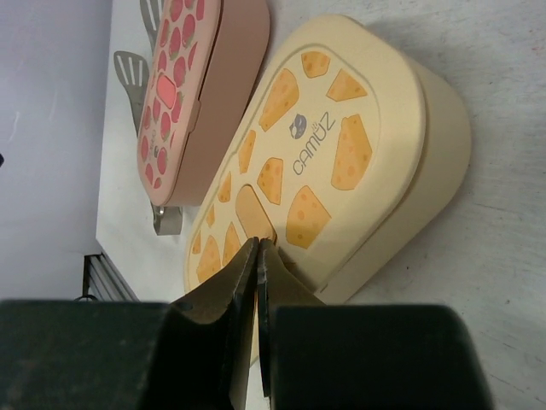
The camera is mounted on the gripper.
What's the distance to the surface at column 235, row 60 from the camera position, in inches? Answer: 9.0 in from the camera.
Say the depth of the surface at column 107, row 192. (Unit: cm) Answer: Close to 63.0 cm.
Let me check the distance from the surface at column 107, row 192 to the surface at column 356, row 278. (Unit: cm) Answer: Straight line: 60.0 cm.
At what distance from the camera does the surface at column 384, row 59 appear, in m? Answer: It's 0.110 m away.
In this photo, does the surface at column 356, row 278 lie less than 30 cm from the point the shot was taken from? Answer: yes
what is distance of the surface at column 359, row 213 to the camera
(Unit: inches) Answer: 4.5 in.
